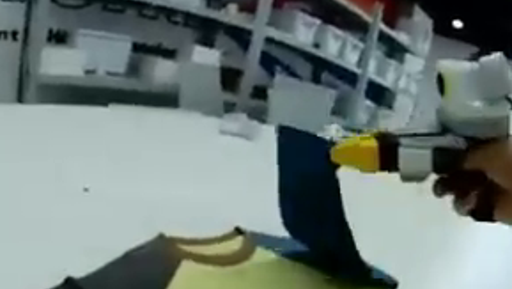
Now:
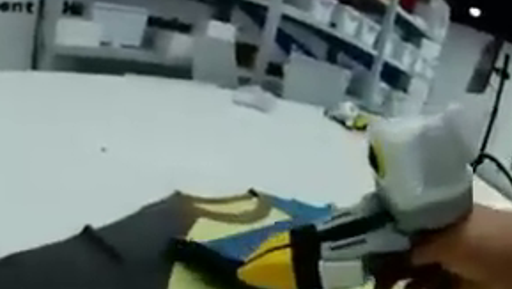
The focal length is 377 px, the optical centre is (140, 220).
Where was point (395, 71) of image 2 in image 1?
[380, 88]
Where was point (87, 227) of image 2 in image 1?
[69, 278]
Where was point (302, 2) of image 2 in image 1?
[284, 24]
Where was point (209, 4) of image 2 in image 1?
[194, 29]
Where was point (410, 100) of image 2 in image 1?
[395, 116]
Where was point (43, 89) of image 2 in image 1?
[27, 123]
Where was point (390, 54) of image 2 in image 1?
[374, 71]
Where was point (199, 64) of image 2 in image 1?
[185, 90]
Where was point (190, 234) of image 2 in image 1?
[173, 280]
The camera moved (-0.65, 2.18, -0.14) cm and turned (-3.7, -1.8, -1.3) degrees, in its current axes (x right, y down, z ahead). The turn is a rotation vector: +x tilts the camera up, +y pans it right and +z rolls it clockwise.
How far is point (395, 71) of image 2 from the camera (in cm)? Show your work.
Same point in image 1: (380, 88)
Lens distortion: too large to triangulate
Depth ≈ 364.6 cm
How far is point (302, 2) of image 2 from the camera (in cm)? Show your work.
Same point in image 1: (284, 24)
Lens distortion: too large to triangulate
Depth ≈ 250.9 cm
